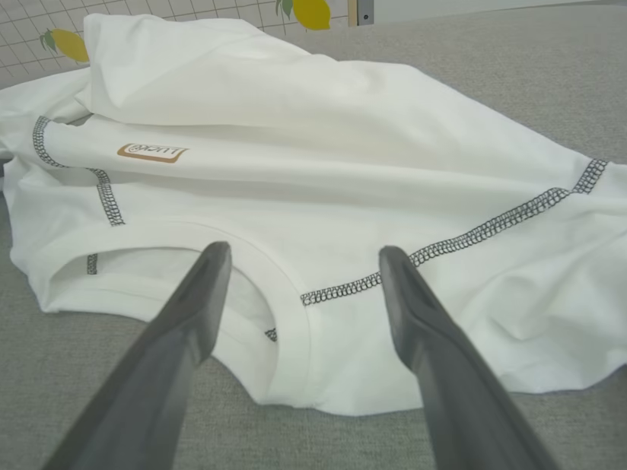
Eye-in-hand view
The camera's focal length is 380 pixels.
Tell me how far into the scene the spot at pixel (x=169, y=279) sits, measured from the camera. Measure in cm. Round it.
20 cm.
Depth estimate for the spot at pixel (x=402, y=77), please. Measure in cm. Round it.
22 cm.
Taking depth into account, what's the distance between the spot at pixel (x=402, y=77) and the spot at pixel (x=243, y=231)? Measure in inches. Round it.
5 in.
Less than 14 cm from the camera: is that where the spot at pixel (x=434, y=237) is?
No.
